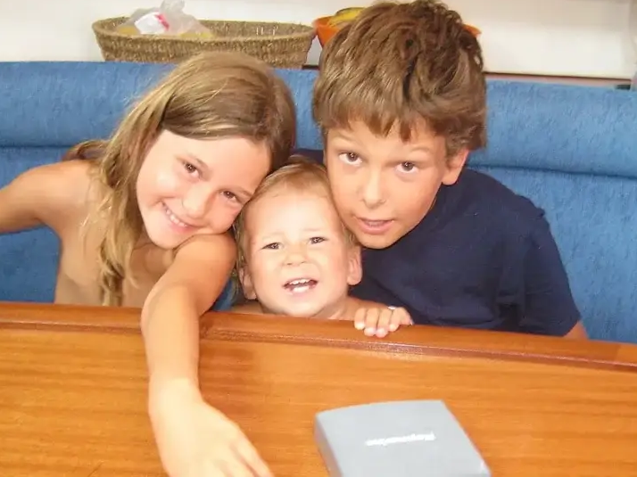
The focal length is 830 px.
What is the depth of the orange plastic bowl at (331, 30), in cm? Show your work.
Endpoints: (316, 36), (475, 26)
Actual span ≈ 36.9 cm
Span in the image = √((475 − 316)² + (36 − 26)²) = 159 px
Depth = focal length × actual span ÷ span in the image = 830 × 36.9 ÷ 159 = 192.6 cm
